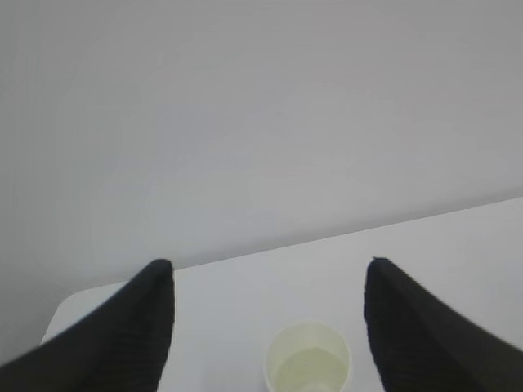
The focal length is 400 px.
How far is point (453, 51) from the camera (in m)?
0.456
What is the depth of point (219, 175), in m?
0.512
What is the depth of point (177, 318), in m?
0.486
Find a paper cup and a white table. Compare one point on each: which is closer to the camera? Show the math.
Paper cup: at (308, 358), depth ≈ 34.0 cm
White table: at (441, 244), depth ≈ 50.6 cm
Comparison: 34.0 < 50.6
Closer to the camera: paper cup
